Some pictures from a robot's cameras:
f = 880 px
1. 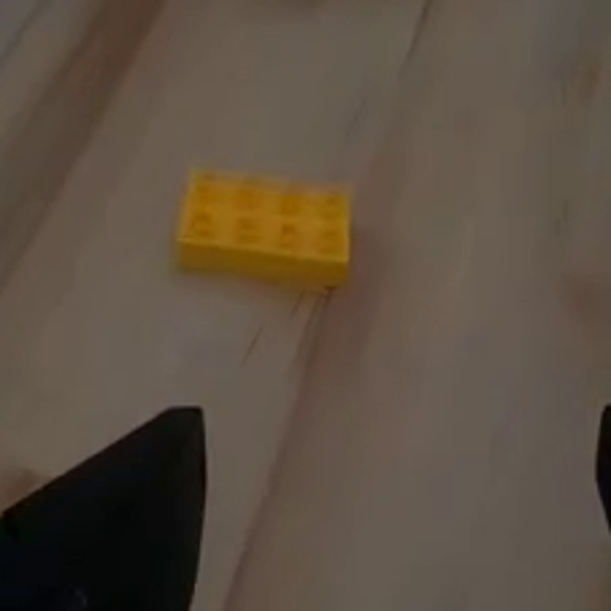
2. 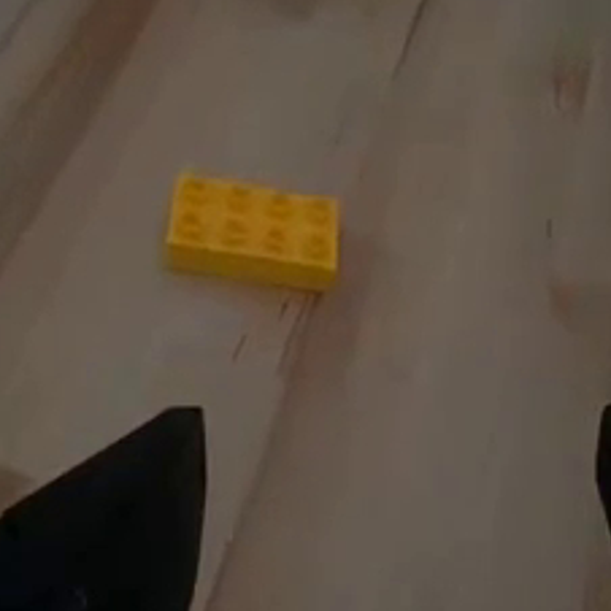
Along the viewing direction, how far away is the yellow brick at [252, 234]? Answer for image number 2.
Its depth is about 32.8 cm.
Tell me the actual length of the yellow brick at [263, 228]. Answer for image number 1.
That's around 6.4 cm.
